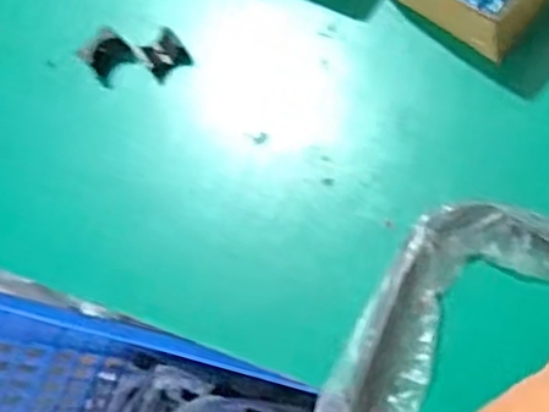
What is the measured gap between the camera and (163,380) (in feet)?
3.46

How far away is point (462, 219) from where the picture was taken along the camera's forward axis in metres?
0.42

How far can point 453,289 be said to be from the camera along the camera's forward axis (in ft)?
1.40

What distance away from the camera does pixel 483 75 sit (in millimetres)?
463

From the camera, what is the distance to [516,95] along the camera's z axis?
0.46m

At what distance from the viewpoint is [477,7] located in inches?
17.05

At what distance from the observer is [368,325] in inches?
16.39
